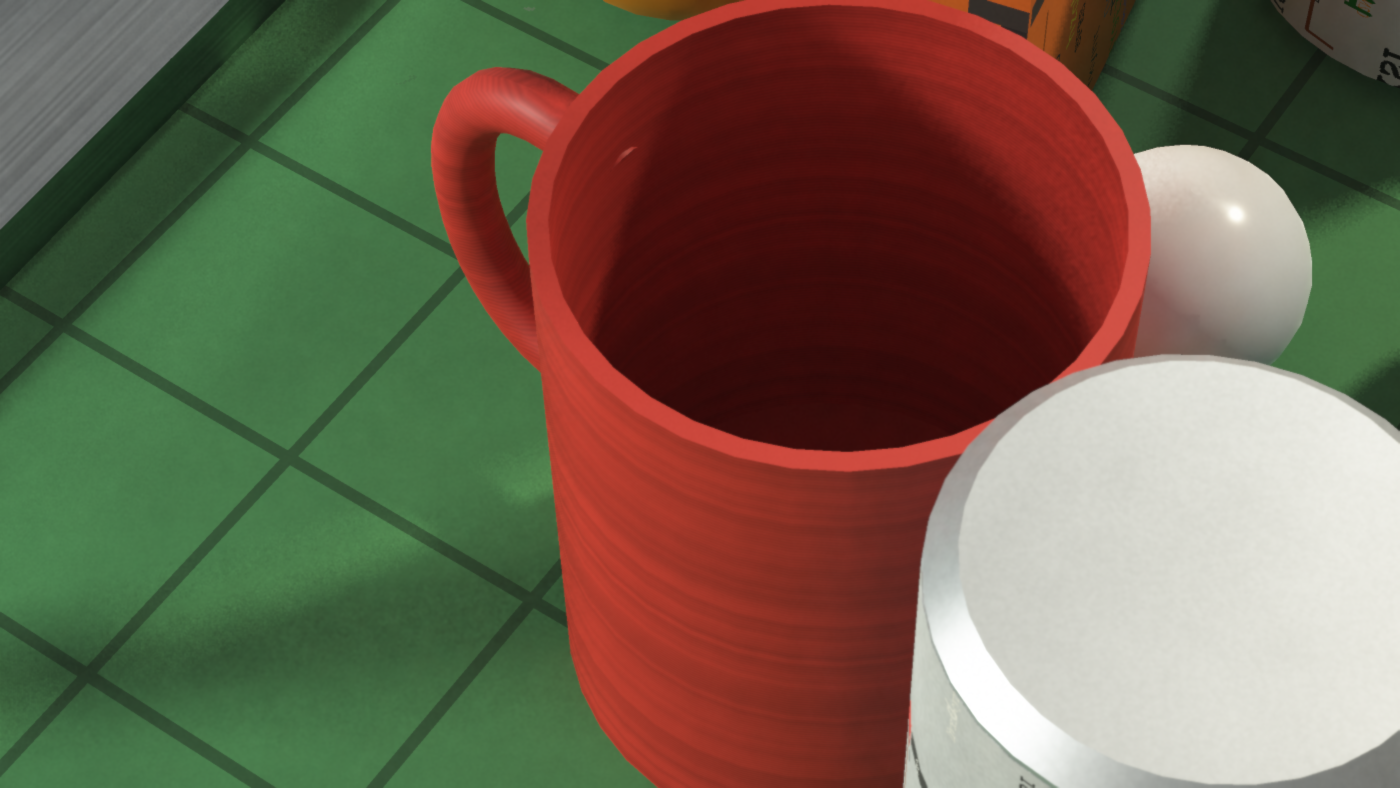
Q1. How far away from the viewer does the mug seen at (793, 312) sit?
[A] 34.7 inches
[B] 18.5 inches
A1. B

Q2. Is the surface at (513, 444) out past 30 inches from the camera?
[A] Yes
[B] No
A2. B

Q3. What's the camera's distance to the surface at (651, 651)?
[A] 54.9 inches
[B] 30.1 inches
[C] 9.0 inches
[D] 16.5 inches
A3. D

